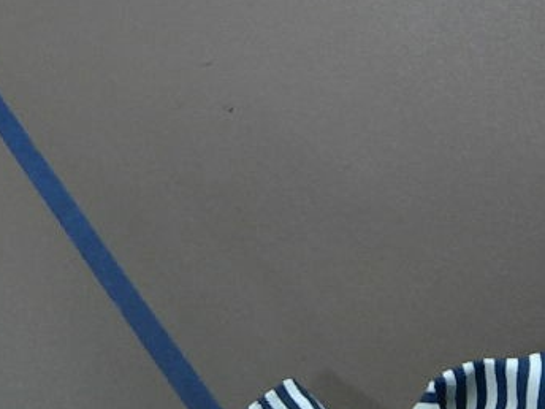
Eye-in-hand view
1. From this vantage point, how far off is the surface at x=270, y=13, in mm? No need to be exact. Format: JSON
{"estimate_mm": 264}
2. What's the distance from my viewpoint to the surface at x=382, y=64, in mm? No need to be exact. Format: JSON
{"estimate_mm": 242}
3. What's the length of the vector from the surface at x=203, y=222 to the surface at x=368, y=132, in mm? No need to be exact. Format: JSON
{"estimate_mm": 67}
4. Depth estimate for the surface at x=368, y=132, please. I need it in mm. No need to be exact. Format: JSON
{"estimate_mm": 241}
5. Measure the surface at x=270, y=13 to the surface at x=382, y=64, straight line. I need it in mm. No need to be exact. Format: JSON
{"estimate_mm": 49}
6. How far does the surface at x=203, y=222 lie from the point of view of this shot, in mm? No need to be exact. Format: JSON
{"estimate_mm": 262}
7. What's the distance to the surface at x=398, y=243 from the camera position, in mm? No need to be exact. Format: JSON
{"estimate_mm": 230}
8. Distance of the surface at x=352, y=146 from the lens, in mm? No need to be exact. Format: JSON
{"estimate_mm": 242}
